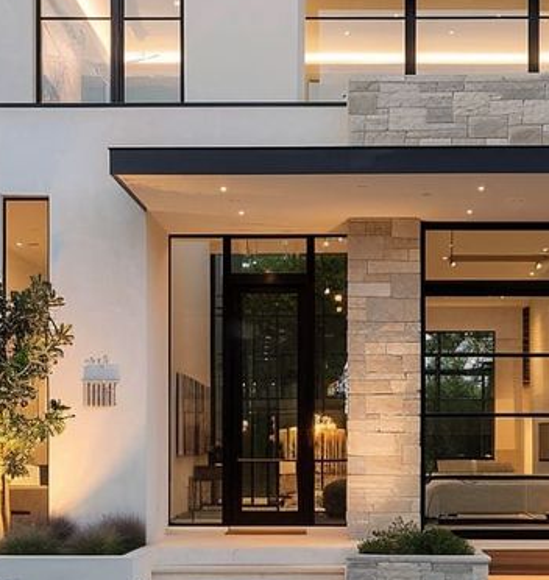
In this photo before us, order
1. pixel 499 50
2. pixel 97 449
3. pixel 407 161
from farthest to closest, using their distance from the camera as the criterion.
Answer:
pixel 499 50
pixel 97 449
pixel 407 161

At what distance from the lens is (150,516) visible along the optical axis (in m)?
11.7

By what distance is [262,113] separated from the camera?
38.5 ft

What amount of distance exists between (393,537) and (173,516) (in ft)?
11.2

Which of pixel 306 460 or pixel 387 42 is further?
pixel 387 42

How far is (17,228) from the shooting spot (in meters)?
12.1

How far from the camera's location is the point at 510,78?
460 inches

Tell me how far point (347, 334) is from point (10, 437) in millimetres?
4005

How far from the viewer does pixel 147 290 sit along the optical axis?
1176 centimetres

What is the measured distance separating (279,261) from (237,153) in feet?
10.9

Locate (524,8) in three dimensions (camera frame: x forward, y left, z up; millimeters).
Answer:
(15420, -3700, 4164)

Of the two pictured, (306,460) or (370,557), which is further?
(306,460)

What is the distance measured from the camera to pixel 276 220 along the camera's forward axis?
12.4m

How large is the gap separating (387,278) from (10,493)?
4733 millimetres

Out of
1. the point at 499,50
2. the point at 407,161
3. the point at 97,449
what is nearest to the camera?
the point at 407,161

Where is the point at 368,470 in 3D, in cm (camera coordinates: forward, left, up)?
(1212, -106, -200)

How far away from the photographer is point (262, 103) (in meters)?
11.7

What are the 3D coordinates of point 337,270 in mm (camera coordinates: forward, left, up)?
(13126, -774, 239)

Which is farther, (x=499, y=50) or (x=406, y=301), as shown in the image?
(x=499, y=50)

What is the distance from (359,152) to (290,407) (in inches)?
163

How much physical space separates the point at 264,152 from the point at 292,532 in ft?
16.0

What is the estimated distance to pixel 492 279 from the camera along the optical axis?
1268 centimetres

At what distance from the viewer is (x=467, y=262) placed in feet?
41.8
